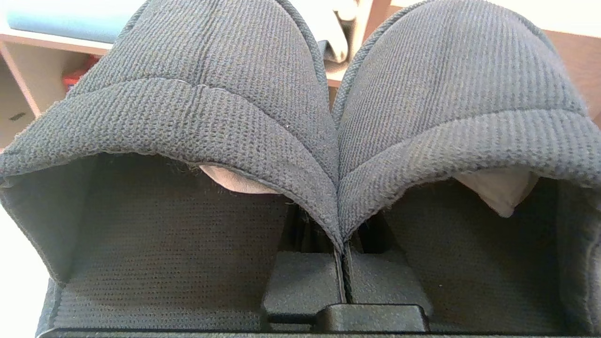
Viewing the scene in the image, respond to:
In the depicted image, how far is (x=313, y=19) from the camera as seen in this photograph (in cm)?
61.6

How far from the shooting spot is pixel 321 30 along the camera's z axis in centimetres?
62.1
